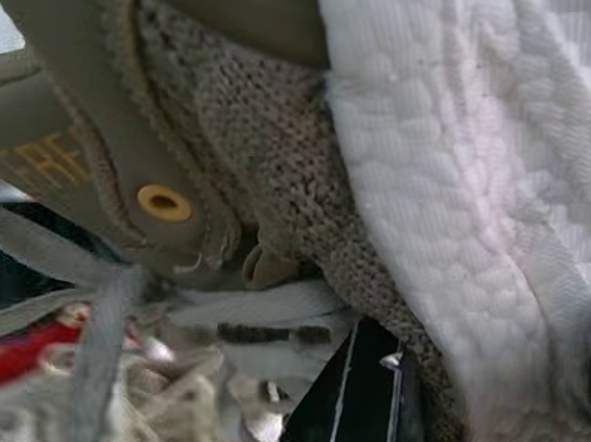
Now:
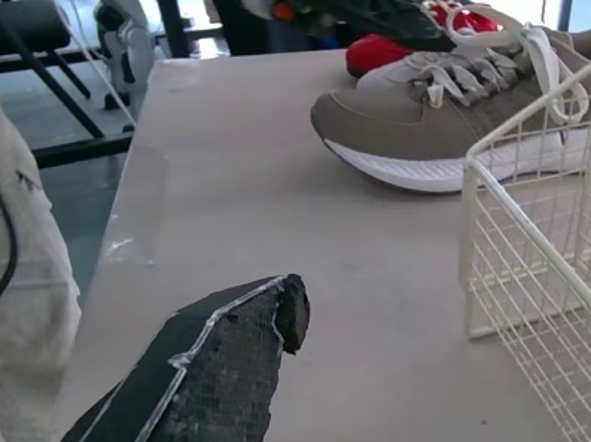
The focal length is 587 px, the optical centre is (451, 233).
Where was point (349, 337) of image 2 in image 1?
out of view
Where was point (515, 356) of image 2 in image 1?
out of view
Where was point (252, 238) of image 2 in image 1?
out of view
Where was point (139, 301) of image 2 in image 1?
out of view
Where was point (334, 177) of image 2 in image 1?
out of view
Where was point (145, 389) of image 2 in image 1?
on the gripper
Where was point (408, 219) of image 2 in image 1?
out of view
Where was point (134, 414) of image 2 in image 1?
on the gripper
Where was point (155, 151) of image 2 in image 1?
out of view
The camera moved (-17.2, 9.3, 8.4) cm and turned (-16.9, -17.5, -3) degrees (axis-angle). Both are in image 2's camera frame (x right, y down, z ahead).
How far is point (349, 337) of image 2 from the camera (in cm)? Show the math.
Match in image 1: out of view, so can't triangulate
Depth: about 31.0 cm
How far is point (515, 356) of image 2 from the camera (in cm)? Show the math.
Match in image 1: out of view, so can't triangulate
Depth: about 30.4 cm
